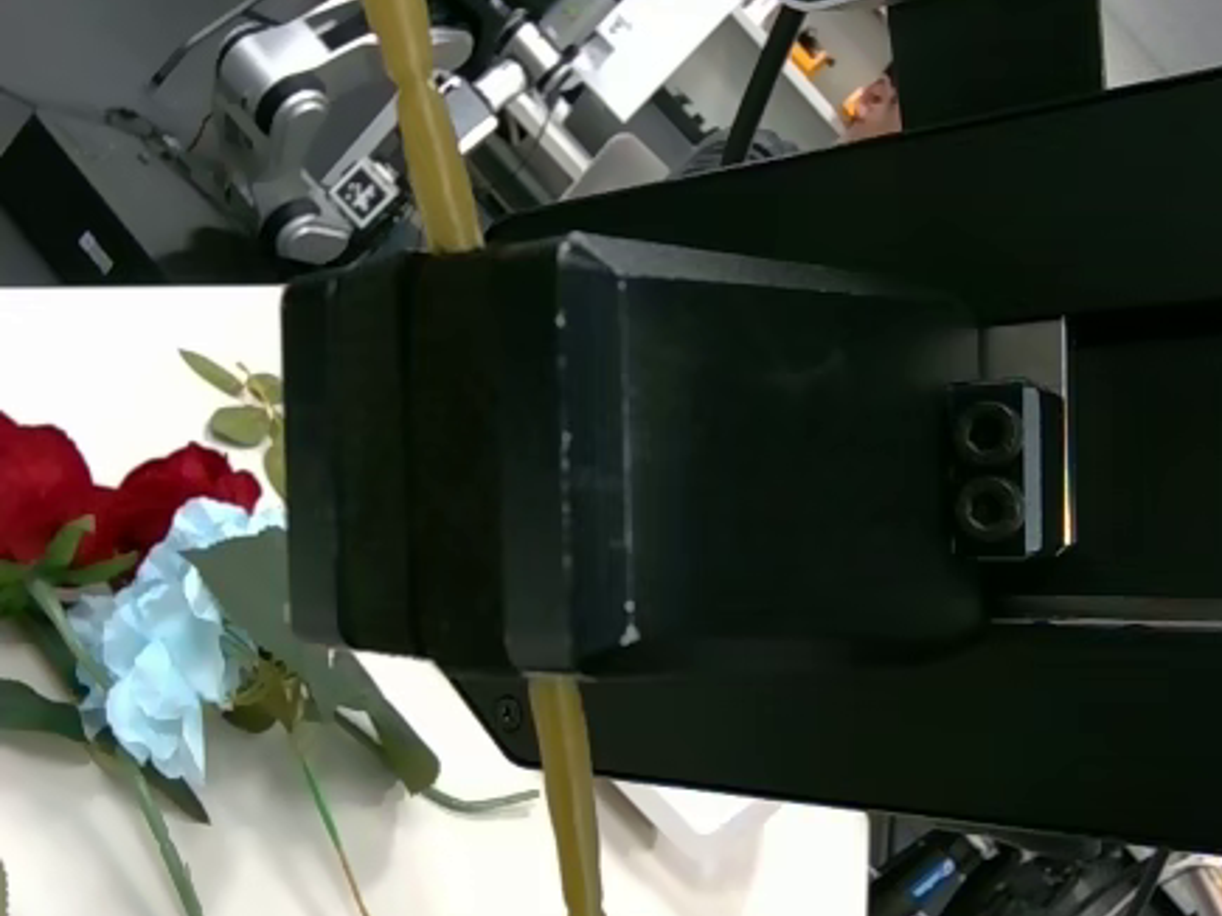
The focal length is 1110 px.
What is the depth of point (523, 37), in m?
2.033
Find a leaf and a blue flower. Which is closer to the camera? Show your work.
Leaf: pixel (198, 363), depth ~ 71.1 cm
Blue flower: pixel (167, 644), depth ~ 44.4 cm
Depths: 44.4 < 71.1
Closer: blue flower
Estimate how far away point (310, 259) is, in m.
2.320
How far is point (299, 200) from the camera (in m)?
2.210
